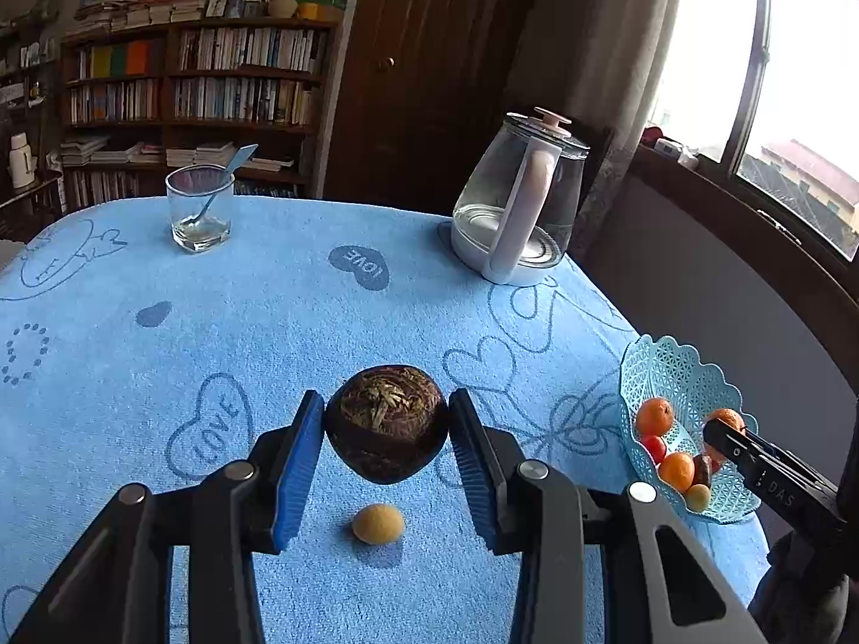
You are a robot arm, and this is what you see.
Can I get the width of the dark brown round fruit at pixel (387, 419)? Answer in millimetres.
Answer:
40 mm
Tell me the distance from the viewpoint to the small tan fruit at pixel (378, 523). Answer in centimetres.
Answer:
17.5 cm
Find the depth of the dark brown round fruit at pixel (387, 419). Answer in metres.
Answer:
0.110 m
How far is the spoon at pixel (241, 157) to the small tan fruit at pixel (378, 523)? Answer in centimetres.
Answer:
30.8 cm
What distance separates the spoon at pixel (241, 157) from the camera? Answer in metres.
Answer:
0.304 m
